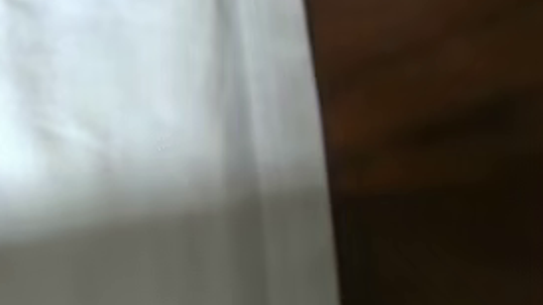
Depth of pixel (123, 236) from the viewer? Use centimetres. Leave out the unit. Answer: 18.4
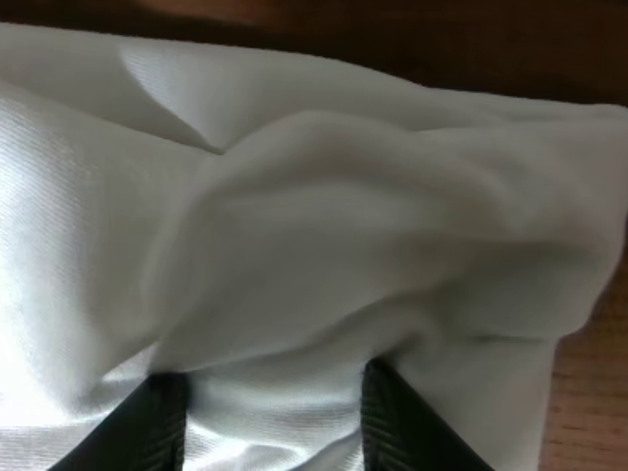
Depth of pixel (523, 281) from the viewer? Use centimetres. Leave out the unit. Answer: 9.1
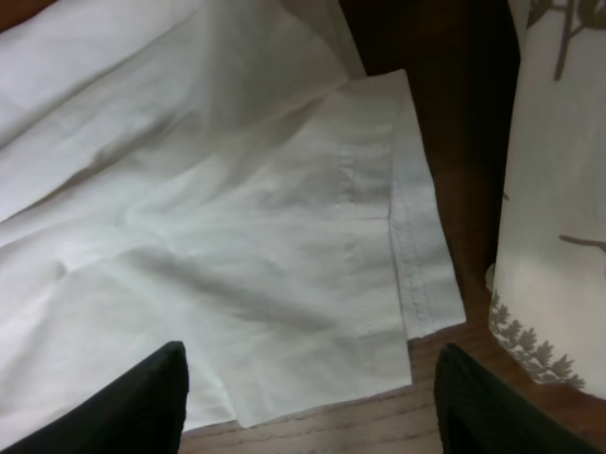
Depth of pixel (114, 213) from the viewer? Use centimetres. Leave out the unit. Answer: 16.5
